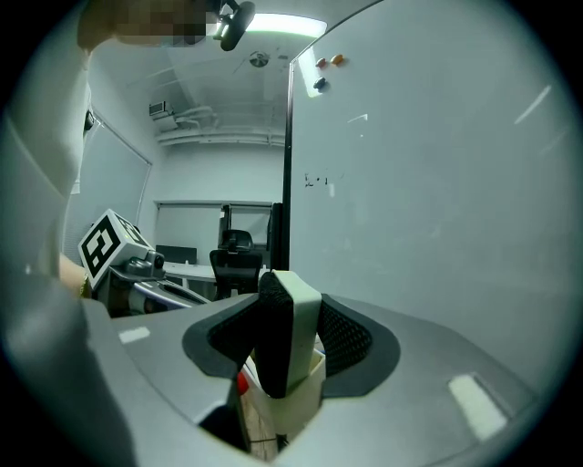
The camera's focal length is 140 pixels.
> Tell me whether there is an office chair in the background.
Yes, there is.
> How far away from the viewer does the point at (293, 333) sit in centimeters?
7 cm.
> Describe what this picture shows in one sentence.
A wide-angle view from a gripper shows its dark jaws around a white and black block, with a large whiteboard on the right and an office with a chair and desk in the background.
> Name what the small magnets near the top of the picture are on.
The small magnets are on the whiteboard.
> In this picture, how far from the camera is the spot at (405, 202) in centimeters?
10 cm.
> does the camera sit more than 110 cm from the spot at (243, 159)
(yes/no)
Yes.
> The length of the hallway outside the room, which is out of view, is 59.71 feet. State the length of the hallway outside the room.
59.71 feet
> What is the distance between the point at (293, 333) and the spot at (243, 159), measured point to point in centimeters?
265 cm.
